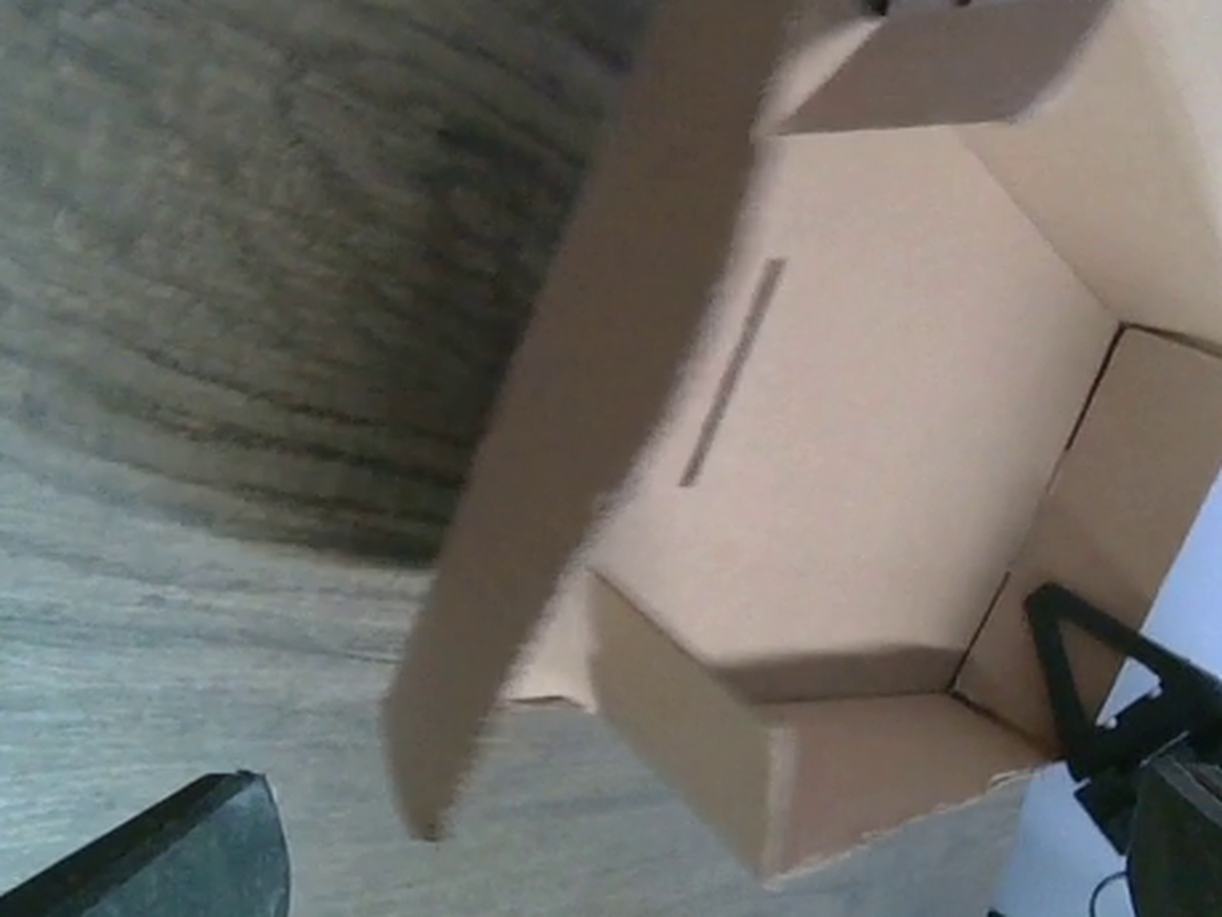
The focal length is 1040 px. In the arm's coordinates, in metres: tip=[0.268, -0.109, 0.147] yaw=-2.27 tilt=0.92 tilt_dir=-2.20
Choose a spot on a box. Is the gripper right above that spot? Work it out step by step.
Box: at (917, 293)
Spot straight below the gripper: (38, 468)
Gap right in the picture: about 0.222 m
Gap up in the picture: about -0.006 m (measured parallel to the ground, though from here the point appears above the landing spot)
Picture right, in the arm's axes = (cos(yaw), sin(yaw)) = (cos(-2.27), sin(-2.27)) = (-0.644, -0.765)
Picture up, in the arm's axes = (-sin(yaw), cos(yaw)) = (0.765, -0.644)
Move = gap right * picture right + gap up * picture up = 0.222 * (-0.644, -0.765) + (-0.006) * (0.765, -0.644) = (-0.148, -0.166) m
Goal = tip + move = (0.268, -0.109) + (-0.148, -0.166) = (0.120, -0.275) m
Distance to move = sqrt((-0.148)^2 + (-0.166)^2) = 0.222 m
Lined up (within 0.02 m)? 0.222 >= 0.02, so no
